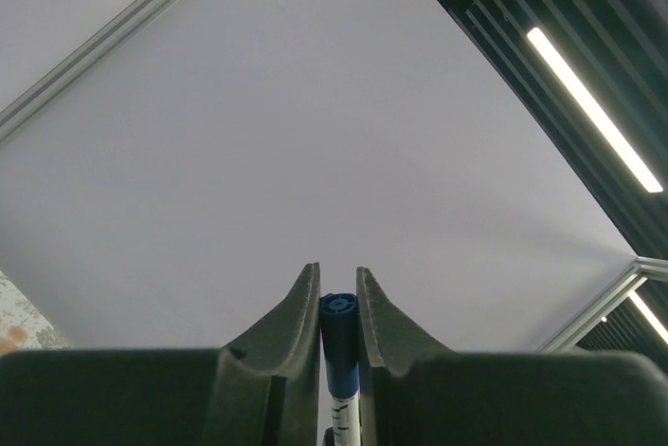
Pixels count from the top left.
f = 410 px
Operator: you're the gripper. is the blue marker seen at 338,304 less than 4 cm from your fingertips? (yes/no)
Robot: yes
